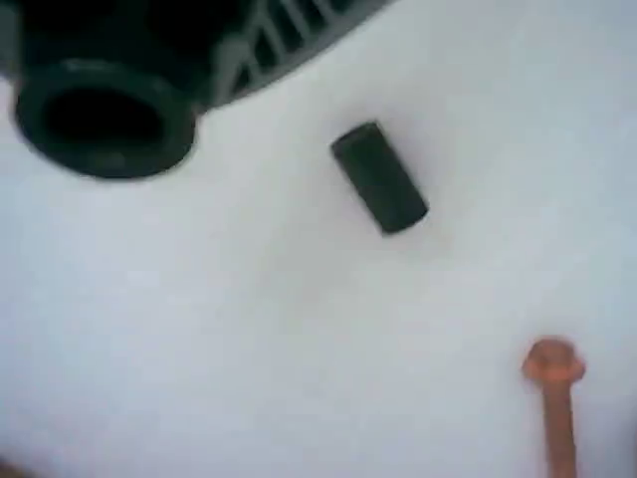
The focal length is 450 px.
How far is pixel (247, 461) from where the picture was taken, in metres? Around 0.260 m.
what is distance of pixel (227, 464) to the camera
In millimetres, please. Around 258 mm.
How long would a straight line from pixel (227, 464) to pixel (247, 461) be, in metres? Around 0.011 m.
